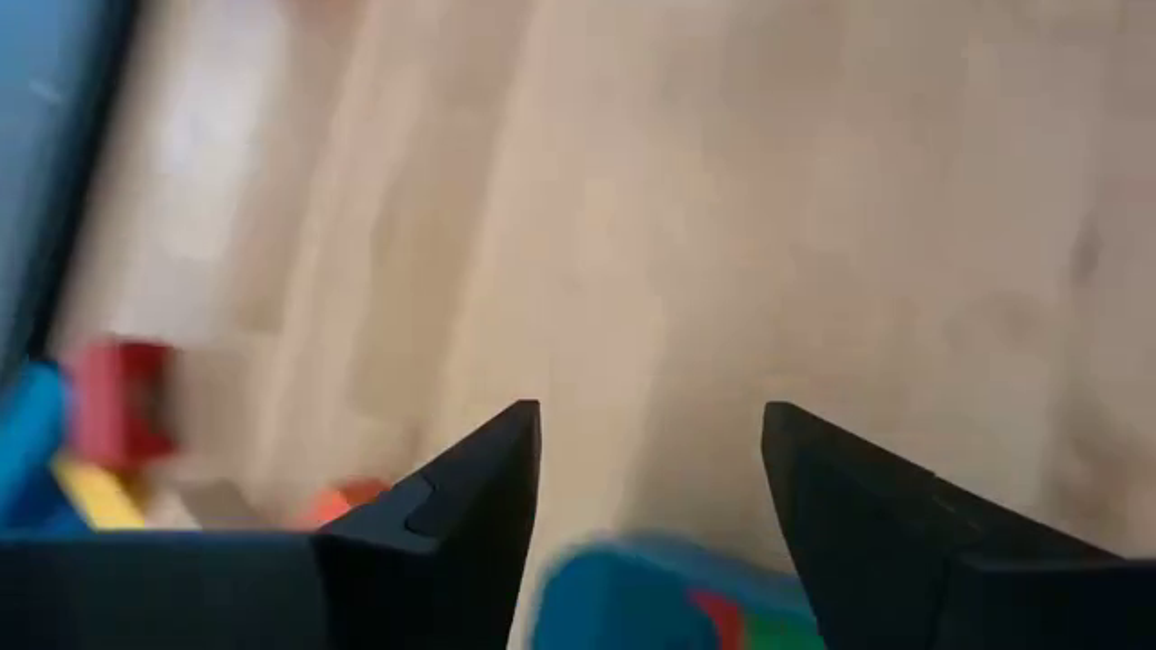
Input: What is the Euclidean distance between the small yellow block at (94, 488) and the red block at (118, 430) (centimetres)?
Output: 3.9
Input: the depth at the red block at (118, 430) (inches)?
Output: 10.8
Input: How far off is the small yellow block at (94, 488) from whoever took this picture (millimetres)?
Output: 286
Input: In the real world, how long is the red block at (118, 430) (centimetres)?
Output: 6.4
